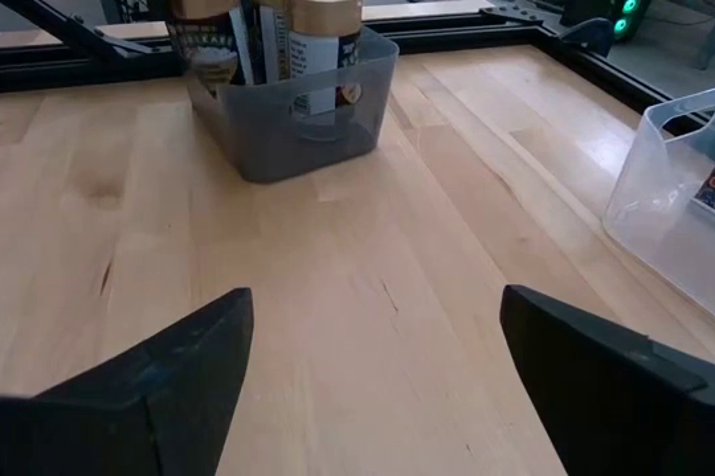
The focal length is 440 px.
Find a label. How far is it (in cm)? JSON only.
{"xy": [209, 40], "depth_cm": 32.8}
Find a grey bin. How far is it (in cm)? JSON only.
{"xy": [277, 144], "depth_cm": 31.5}
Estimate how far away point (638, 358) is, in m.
0.067
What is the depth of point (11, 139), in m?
0.379
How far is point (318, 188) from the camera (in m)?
0.330
